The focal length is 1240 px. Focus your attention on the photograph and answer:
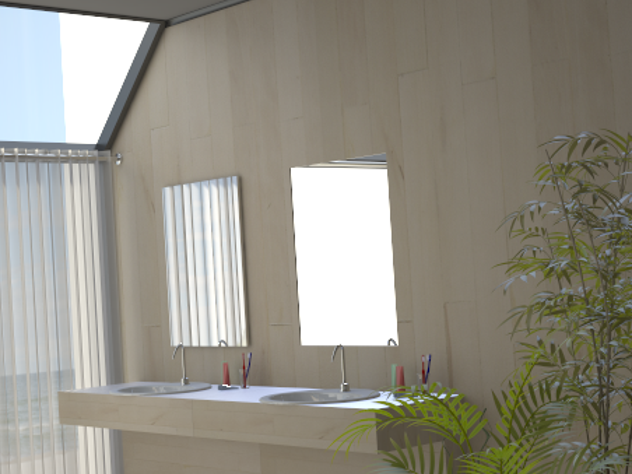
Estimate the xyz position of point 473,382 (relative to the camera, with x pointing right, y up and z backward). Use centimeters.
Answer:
(66, -61, -522)

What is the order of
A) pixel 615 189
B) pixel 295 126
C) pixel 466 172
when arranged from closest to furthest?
pixel 615 189
pixel 466 172
pixel 295 126

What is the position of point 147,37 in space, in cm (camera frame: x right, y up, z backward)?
(-93, 110, -681)

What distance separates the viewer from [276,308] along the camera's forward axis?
6139mm

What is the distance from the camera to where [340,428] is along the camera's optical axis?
5.05 metres

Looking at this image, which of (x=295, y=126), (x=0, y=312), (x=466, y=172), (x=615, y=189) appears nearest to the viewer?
(x=615, y=189)

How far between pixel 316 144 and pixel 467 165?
37.0 inches

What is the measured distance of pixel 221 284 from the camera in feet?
21.1

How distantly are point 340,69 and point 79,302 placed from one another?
2136 mm

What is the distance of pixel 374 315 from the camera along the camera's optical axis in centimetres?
565

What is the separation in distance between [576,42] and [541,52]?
0.55 feet

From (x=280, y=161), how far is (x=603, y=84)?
1.88m

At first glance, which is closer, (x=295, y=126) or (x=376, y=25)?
(x=376, y=25)

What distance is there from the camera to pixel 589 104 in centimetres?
476

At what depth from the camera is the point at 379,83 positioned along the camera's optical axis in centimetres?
558

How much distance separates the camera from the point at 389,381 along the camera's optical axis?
18.3 ft

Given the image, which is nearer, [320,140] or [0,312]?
[320,140]

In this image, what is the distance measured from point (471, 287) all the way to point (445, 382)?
442 millimetres

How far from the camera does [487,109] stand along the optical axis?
5128 mm

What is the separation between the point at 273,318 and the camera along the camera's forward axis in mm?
6155

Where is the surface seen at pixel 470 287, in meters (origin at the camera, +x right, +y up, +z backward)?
(0.65, -0.21, -5.22)

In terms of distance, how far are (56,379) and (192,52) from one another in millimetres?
1931

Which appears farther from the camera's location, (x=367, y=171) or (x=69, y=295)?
(x=69, y=295)
